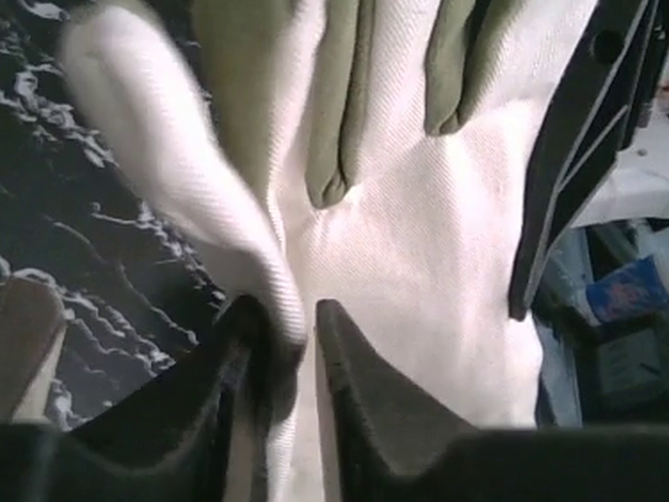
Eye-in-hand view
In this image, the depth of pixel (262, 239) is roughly 0.121 metres.
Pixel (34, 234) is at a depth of 0.427 metres.
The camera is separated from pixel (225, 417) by 0.084 metres.
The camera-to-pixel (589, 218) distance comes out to 0.513 metres.
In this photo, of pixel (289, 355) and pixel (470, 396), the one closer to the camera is pixel (289, 355).
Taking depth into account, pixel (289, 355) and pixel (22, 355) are 0.265 metres apart.
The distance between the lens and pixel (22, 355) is 0.350 metres.
